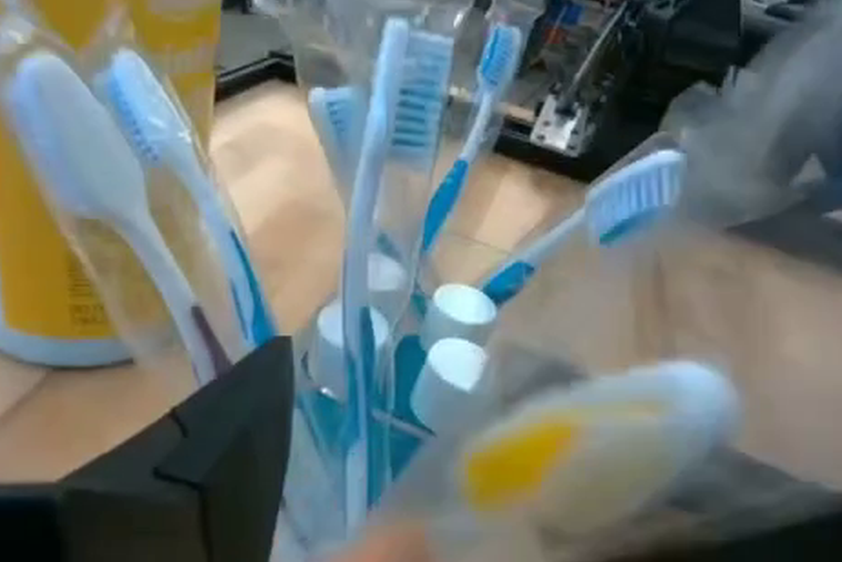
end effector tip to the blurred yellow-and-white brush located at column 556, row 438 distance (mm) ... 35
